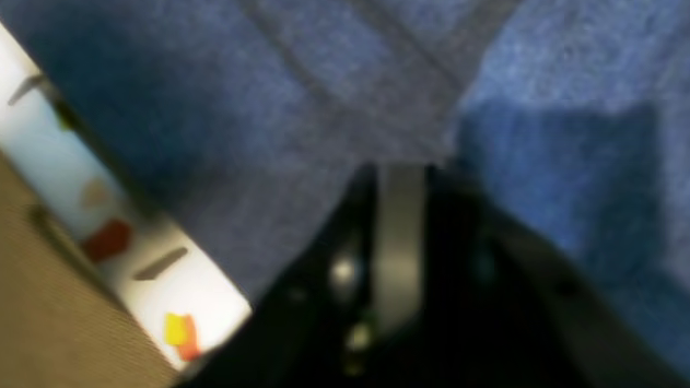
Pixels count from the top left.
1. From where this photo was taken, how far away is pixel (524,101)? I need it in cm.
11.5 centimetres
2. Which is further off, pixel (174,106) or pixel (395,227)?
pixel (174,106)
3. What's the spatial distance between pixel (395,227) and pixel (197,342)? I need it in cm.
8.1 centimetres
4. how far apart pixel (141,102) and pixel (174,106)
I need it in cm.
0.8 centimetres
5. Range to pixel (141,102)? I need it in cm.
15.2 centimetres
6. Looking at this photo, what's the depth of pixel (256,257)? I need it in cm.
14.5 centimetres
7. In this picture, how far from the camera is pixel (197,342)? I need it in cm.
15.5 centimetres
